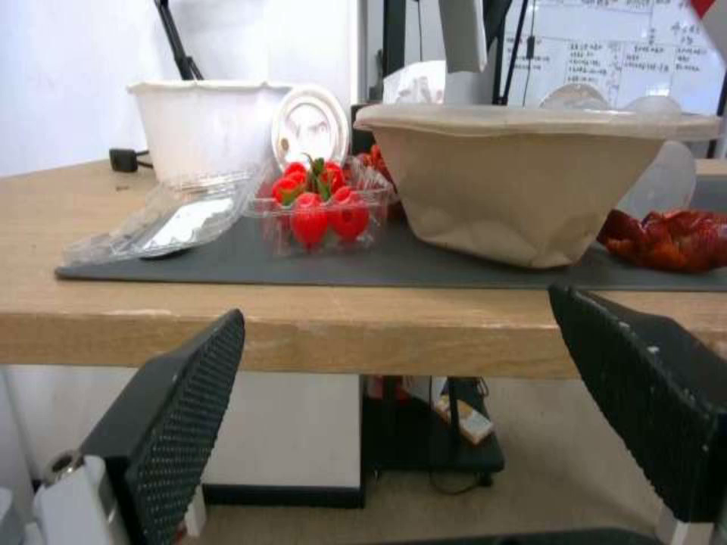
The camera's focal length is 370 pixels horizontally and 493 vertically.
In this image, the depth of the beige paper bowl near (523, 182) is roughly 18.0 cm.
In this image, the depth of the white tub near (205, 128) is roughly 39.9 cm.
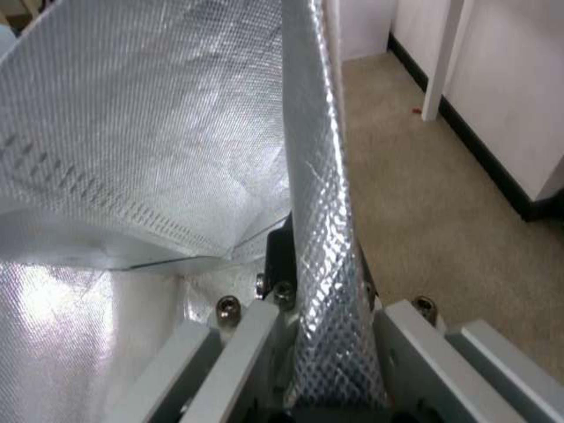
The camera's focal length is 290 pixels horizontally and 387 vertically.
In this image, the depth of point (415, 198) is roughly 90.8 cm.
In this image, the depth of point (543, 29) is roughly 71.1 cm.
